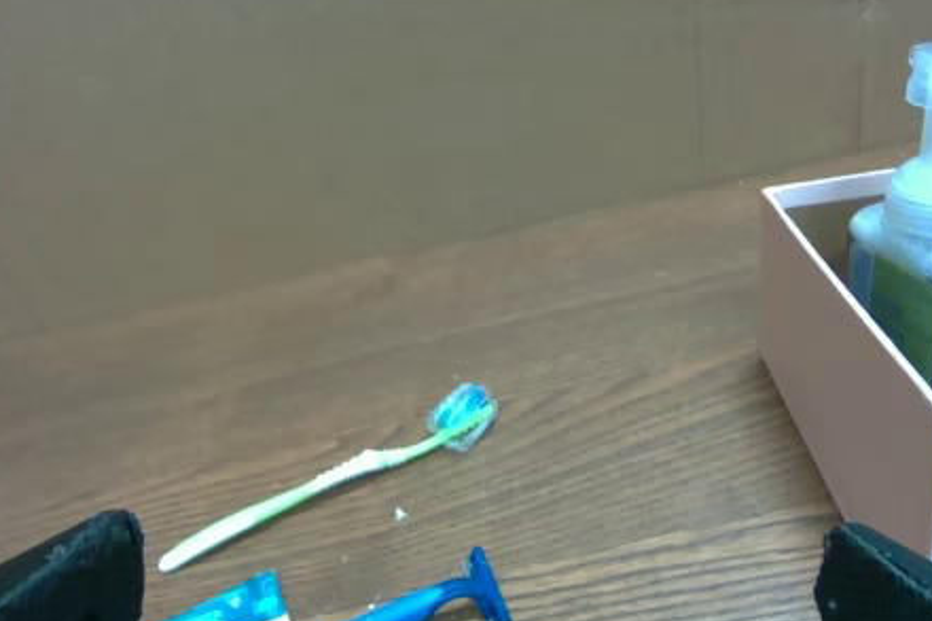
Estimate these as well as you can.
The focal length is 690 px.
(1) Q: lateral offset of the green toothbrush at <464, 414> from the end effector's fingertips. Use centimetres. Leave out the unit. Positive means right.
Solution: -1.3
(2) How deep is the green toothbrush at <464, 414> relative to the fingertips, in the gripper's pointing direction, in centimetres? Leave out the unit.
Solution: 24.9
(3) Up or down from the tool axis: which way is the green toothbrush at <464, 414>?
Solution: down
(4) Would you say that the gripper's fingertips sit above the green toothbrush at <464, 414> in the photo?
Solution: no
